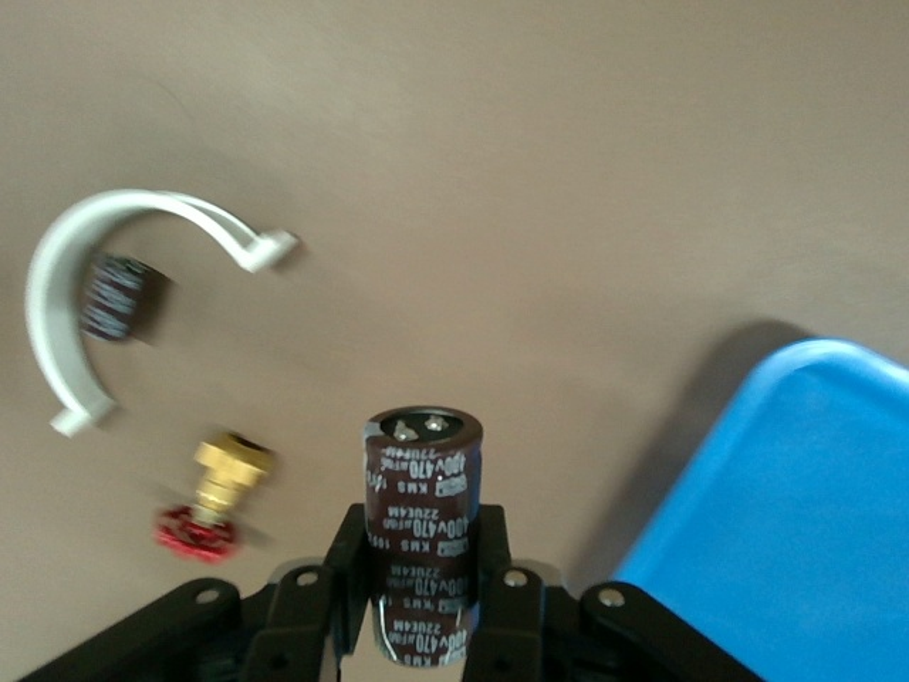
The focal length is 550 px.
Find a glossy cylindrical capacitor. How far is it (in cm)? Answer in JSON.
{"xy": [423, 461], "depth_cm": 12.3}
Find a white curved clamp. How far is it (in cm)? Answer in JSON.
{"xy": [61, 259], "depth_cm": 33.0}
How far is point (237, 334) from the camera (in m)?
0.34
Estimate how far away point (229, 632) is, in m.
0.11
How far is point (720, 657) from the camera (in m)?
0.09
